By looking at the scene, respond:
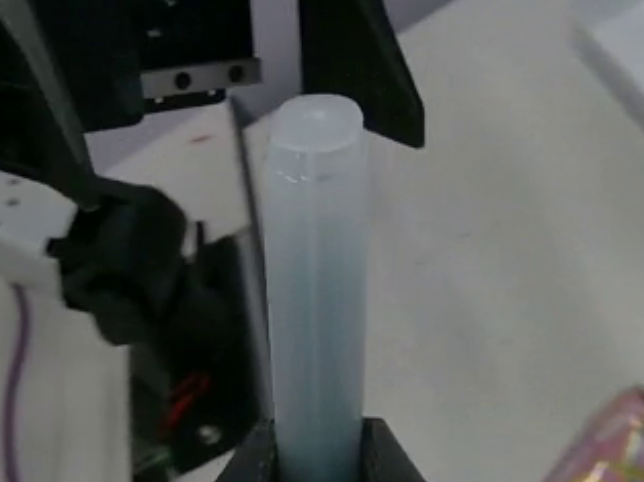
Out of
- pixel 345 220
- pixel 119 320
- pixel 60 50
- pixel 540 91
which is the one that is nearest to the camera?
pixel 345 220

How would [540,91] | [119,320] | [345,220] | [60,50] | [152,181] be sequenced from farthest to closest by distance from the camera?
[152,181], [540,91], [119,320], [60,50], [345,220]

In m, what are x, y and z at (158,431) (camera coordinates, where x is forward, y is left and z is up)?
(0.568, 0.117, -0.136)

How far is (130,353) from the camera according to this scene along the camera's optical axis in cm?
64.3

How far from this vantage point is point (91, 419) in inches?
24.30

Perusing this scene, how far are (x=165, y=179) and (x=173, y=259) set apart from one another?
257mm

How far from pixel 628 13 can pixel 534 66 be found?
2.88 inches

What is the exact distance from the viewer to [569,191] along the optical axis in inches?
20.31

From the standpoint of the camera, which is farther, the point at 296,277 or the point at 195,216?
the point at 195,216

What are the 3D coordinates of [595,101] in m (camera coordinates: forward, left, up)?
(0.552, -0.185, 0.093)

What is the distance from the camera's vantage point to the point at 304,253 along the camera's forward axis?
0.360 feet

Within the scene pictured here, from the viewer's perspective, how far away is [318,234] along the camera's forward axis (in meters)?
0.11

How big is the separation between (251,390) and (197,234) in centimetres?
17.6

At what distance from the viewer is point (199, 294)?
0.55 m

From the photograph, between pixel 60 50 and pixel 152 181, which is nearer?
pixel 60 50

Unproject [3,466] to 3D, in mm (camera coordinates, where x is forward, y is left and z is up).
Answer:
(639, 258, -182)

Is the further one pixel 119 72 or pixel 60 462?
pixel 60 462

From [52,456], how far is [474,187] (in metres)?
0.38

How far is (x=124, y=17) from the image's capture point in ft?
0.83

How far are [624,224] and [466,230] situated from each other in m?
0.10

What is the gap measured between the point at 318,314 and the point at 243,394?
43.8 cm

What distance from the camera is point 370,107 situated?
24.4cm

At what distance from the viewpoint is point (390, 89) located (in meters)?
0.24
